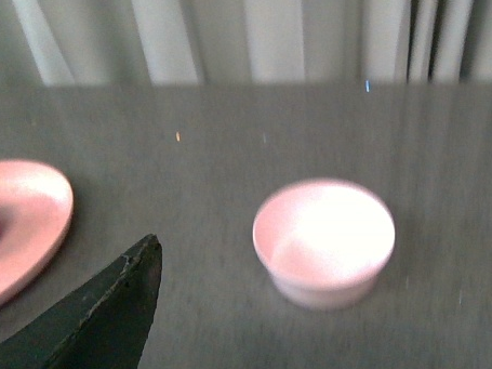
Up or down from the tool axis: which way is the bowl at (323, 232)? down
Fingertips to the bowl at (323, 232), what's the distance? 330 millimeters
